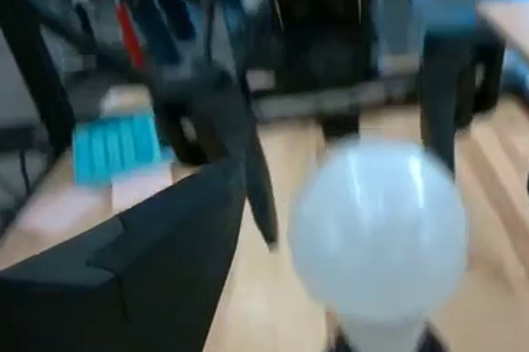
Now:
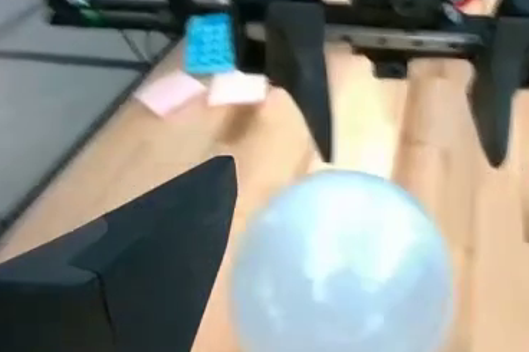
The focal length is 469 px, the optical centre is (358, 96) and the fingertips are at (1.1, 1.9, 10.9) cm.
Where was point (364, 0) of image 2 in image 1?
[288, 68]
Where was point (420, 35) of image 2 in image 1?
[353, 86]
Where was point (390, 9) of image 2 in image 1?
[312, 74]
